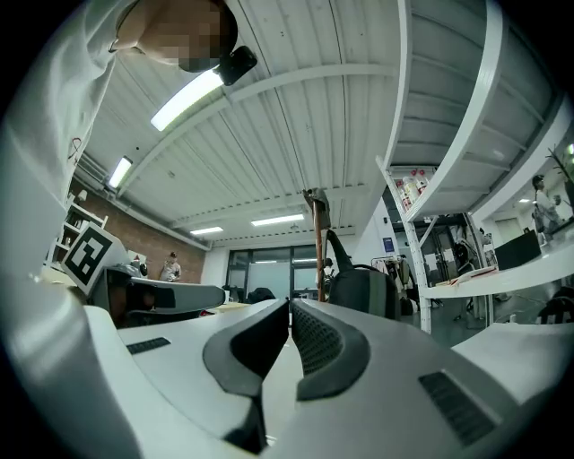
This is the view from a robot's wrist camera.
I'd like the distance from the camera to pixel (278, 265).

4.5 meters

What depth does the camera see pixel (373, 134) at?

1.5 meters

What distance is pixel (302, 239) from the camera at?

4.4 meters

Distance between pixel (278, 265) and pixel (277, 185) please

2.9 meters

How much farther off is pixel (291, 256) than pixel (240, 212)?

1.6 meters

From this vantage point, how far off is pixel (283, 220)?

2.8 meters

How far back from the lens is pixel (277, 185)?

2.5 meters

